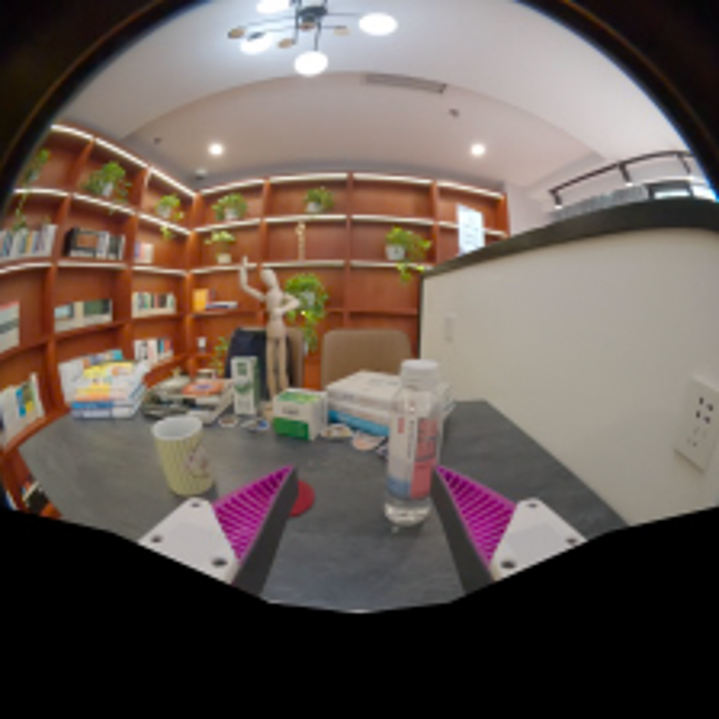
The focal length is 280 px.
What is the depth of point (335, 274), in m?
2.37
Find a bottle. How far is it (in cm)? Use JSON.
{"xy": [415, 418], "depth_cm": 27.6}
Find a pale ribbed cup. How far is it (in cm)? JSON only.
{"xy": [178, 441], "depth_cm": 29.8}
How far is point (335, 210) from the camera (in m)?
2.25
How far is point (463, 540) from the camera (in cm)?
8.5
